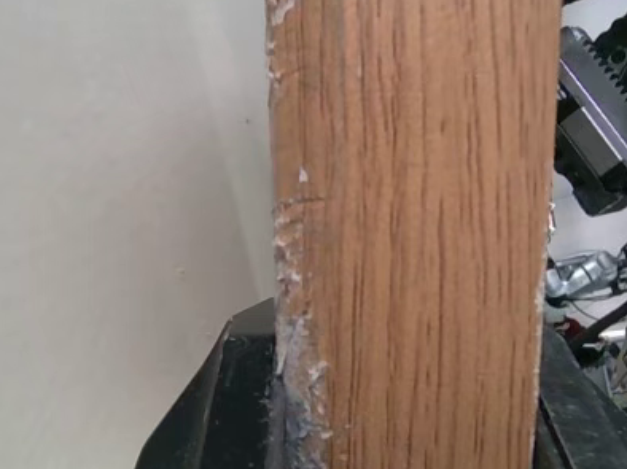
[request] Is the spot at pixel (241, 371) more distant from the camera than 39 mm? True or false?
[reply] true
[request] I'd like the distance from the camera to the spot at pixel (317, 275). Give it in mm. No need to be exact.
[reply] 61
[request] Find the depth of the spot at pixel (322, 466). Give it in mm. No need to be exact.
[reply] 61
